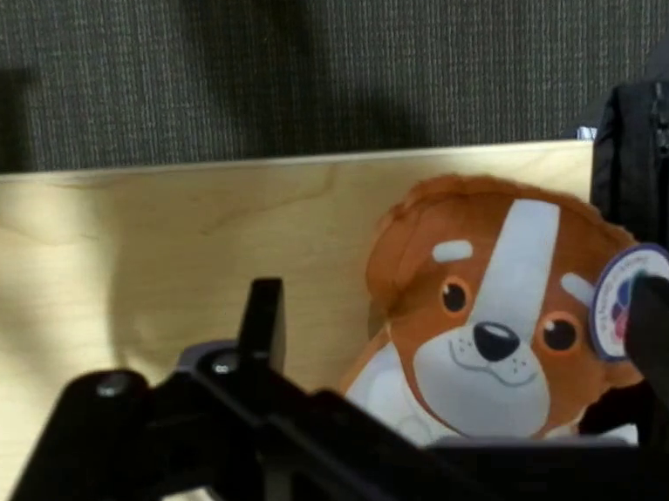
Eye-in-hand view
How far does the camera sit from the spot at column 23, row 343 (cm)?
26.6 cm.
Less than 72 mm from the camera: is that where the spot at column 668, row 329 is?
No.
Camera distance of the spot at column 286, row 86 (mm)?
1009 mm.
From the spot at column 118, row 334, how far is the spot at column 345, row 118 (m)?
0.799 m.
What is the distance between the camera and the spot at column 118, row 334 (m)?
0.265 m.
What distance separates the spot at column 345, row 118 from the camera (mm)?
1018 mm.
